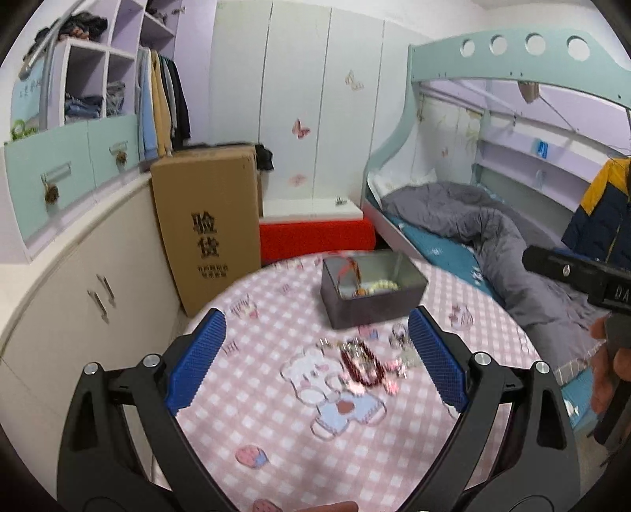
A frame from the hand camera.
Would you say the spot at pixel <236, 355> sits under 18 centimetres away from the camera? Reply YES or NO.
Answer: NO
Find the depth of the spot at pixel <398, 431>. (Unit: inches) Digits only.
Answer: 7.7
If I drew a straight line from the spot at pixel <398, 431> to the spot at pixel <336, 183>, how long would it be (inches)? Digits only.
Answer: 65.7
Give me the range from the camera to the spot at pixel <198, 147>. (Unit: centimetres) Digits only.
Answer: 128.9
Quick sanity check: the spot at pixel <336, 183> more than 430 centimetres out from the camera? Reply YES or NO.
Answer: NO
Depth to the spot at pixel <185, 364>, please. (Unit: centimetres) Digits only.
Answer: 6.9
